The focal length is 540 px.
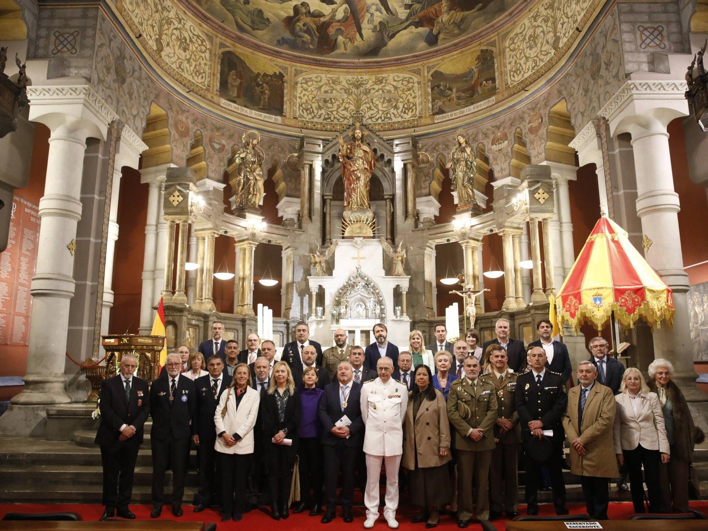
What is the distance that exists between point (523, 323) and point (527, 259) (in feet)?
7.59

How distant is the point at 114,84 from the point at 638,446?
379 inches

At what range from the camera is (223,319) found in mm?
13130

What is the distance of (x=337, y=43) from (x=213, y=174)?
5.83 meters

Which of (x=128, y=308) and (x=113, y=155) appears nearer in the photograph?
(x=113, y=155)

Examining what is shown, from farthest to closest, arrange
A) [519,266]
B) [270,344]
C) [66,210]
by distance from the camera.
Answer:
[519,266] > [66,210] > [270,344]

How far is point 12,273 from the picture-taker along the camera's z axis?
1000cm

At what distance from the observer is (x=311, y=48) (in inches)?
636

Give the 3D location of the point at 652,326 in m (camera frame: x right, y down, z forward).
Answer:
(3.75, 0.76, 6.78)

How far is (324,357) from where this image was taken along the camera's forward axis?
6.26m

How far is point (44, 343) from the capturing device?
7764 millimetres

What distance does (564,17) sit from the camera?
11.3 m

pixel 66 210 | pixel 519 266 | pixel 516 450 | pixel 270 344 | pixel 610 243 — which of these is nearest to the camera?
pixel 516 450

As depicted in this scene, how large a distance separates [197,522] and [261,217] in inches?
471

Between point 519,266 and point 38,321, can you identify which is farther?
point 519,266

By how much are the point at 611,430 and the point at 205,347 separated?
182 inches

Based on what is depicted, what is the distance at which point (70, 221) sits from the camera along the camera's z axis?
820cm

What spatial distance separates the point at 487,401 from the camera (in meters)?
4.60

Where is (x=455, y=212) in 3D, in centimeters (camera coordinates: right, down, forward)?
(289, -153, 1546)

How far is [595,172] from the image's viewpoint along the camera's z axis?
13.2m

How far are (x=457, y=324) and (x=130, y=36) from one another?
814 cm

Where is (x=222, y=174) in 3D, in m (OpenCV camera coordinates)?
(-3.48, -2.42, 14.36)

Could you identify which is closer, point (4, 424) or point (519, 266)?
point (4, 424)
